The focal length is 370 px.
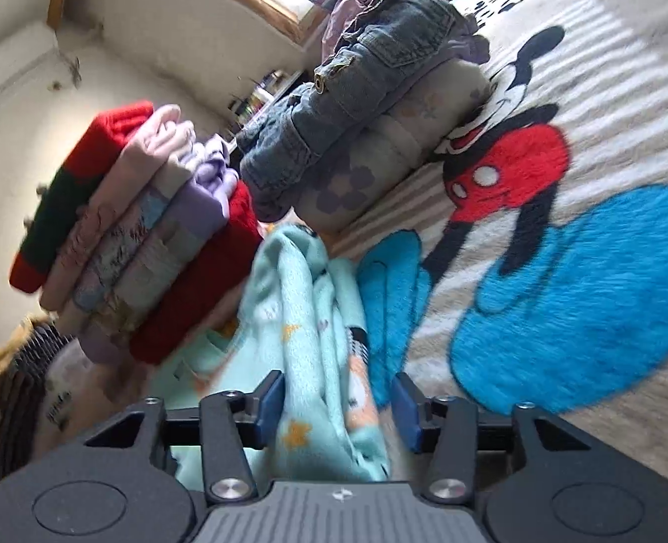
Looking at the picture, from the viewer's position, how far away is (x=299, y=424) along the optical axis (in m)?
0.120

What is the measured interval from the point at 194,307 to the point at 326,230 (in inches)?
5.69

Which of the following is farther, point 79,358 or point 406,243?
point 79,358

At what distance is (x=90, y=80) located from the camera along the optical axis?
5.395ft

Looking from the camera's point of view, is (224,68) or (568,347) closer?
(568,347)

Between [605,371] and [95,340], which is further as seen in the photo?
[95,340]

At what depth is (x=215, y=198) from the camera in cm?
28.8

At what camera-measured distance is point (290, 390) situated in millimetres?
132

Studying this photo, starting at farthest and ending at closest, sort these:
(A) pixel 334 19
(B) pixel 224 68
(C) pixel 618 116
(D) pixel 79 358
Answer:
(B) pixel 224 68
(A) pixel 334 19
(D) pixel 79 358
(C) pixel 618 116

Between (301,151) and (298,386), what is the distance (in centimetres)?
21.1

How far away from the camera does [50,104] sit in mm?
1467

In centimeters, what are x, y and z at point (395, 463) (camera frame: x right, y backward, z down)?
(2.3, -12.2, 7.0)

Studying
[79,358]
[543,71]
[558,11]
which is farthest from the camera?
[79,358]

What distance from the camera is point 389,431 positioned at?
136mm

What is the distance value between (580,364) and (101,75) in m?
2.504

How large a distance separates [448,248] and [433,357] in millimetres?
64

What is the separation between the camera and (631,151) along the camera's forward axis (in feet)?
0.372

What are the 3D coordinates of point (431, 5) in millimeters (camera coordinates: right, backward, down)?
(71, -219, -200)

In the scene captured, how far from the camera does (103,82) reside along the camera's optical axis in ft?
5.549

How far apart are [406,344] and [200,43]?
7.094 feet

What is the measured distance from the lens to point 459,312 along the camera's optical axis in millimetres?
152

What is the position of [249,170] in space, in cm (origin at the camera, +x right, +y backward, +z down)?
(-7.3, -30.7, -8.7)

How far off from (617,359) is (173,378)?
305mm
